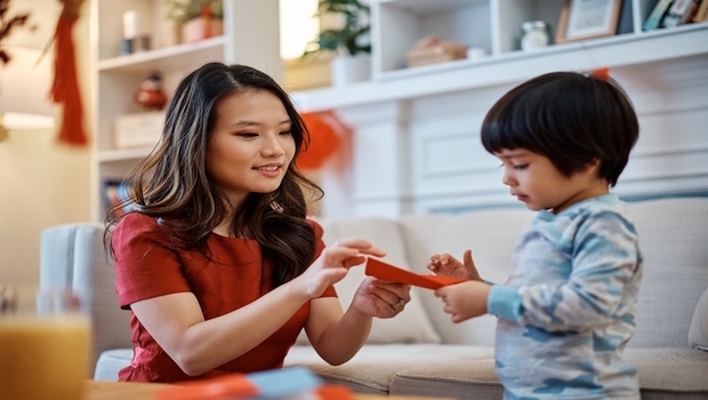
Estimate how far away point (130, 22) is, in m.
3.66
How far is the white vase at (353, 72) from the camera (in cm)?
310.7
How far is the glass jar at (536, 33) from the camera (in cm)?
263.7
